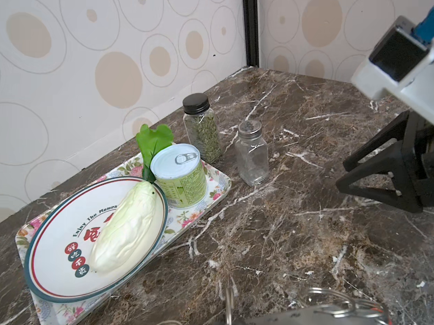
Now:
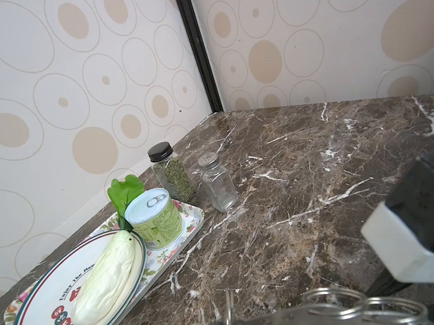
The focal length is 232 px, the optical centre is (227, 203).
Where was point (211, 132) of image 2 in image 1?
[244, 89]
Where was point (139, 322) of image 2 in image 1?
[155, 279]
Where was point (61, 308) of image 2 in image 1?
[75, 244]
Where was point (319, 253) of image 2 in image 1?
[347, 255]
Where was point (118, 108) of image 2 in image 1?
[150, 36]
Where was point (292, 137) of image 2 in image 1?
[335, 119]
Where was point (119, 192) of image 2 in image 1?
[147, 140]
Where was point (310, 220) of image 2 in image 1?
[342, 218]
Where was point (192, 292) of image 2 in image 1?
[211, 262]
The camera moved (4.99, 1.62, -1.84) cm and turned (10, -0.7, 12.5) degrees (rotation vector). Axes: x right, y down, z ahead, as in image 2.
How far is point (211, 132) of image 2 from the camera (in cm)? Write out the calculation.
Match in image 1: (244, 89)
Lens distortion: small, but non-square pixels can throw off triangulation
Depth by eye ~ 66.3 cm
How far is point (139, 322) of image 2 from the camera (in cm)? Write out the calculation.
Match in image 1: (155, 279)
Lens distortion: small, but non-square pixels can throw off triangulation
Depth by eye ~ 29.5 cm
